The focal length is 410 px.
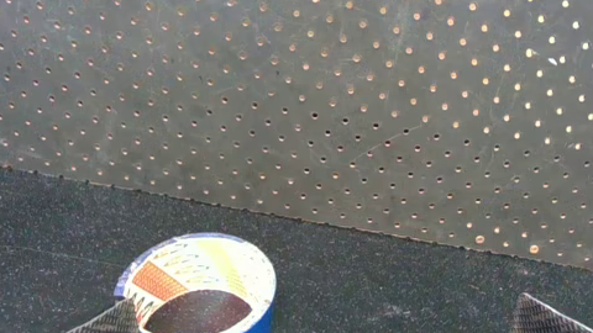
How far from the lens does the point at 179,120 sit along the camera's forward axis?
0.363 m

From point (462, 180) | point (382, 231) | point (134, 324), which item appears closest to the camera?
point (134, 324)

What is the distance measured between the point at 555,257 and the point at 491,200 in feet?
0.288

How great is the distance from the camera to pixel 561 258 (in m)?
0.350

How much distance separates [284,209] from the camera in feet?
1.254

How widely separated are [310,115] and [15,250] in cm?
24.8

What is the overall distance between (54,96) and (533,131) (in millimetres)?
409

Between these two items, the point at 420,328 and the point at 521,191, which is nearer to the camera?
the point at 420,328

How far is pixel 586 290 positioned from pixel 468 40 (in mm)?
241

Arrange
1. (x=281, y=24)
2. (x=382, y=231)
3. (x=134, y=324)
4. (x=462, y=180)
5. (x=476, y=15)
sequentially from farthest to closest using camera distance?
1. (x=382, y=231)
2. (x=462, y=180)
3. (x=281, y=24)
4. (x=476, y=15)
5. (x=134, y=324)

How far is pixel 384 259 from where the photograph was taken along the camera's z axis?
1.134ft

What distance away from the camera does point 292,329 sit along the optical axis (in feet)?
0.901

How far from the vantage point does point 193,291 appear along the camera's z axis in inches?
11.47

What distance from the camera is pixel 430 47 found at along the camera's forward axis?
0.298 metres

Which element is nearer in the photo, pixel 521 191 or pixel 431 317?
pixel 431 317

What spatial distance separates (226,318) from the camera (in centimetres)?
27.8

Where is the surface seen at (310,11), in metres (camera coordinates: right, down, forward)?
(0.011, -0.115, 0.304)

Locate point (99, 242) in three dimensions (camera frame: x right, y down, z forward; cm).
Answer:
(-15.7, 6.1, 33.4)

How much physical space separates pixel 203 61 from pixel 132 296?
0.188 metres

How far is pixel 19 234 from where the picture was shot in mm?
333

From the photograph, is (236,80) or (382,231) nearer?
(236,80)

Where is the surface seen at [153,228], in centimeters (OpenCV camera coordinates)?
(-12.1, 5.4, 35.5)

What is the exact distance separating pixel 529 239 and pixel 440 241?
0.079 metres
